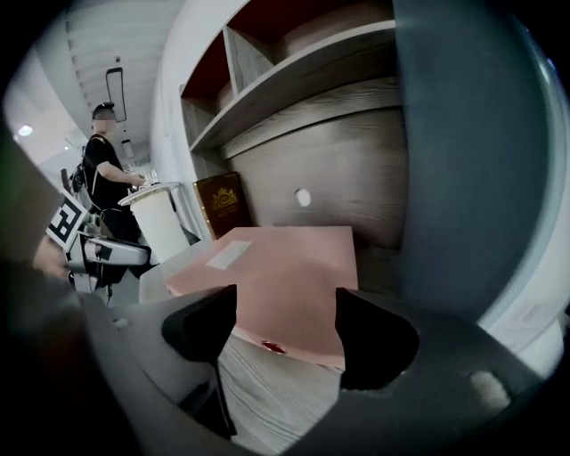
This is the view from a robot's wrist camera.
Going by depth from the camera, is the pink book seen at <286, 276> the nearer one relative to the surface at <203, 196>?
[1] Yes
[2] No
1
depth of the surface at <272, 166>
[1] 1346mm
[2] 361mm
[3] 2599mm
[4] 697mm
2
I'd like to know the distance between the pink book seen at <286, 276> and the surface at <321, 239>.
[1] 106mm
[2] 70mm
1
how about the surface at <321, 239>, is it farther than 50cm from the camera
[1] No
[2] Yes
1
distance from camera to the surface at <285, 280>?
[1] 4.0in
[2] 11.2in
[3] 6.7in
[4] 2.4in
3
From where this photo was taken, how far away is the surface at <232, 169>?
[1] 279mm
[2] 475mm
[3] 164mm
2
